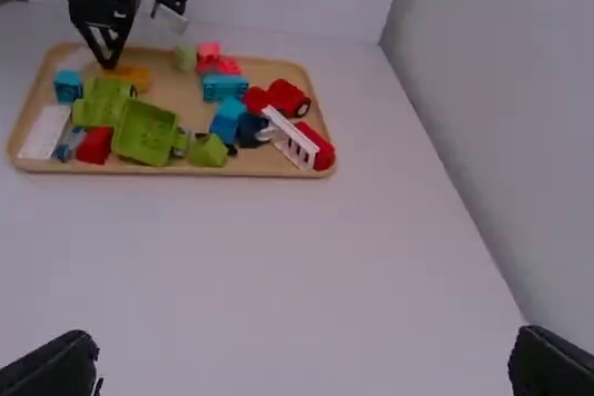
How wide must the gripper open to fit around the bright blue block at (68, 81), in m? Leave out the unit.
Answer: 0.033
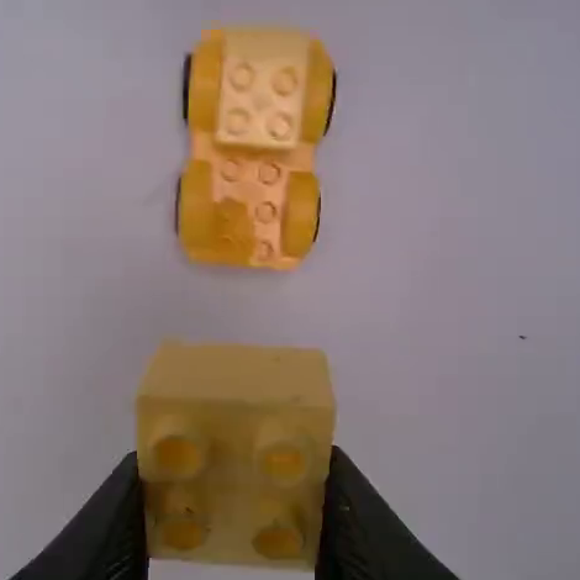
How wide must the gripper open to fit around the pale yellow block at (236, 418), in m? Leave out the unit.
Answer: 0.032
